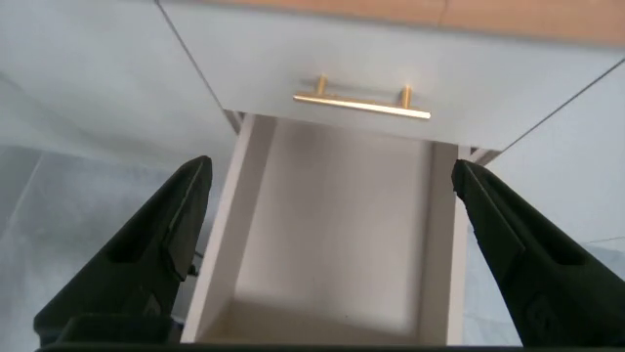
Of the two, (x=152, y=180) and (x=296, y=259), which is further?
(x=152, y=180)

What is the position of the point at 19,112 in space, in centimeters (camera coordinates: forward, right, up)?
(54.9, -50.4, 10.7)

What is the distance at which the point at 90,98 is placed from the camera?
428 millimetres

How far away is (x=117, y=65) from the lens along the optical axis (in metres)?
0.33

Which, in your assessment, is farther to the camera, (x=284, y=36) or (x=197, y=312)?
(x=197, y=312)

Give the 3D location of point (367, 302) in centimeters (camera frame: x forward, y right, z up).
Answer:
(54.7, 9.6, -21.7)

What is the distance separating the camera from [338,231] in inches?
23.29

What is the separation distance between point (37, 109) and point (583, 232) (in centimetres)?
103.7

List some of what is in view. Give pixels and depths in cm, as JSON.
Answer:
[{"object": "open drawer", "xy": [336, 225], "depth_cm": 59.5}]

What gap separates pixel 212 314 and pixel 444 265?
0.35 m

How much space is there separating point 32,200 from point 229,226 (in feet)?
3.01

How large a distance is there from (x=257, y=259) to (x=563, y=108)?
1.579 ft

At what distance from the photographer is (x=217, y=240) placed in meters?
0.46

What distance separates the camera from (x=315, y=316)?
1.782 ft

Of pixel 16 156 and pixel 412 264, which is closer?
pixel 412 264

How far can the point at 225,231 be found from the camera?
470mm

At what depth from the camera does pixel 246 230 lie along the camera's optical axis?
0.57 meters

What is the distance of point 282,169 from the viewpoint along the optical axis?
2.012 feet
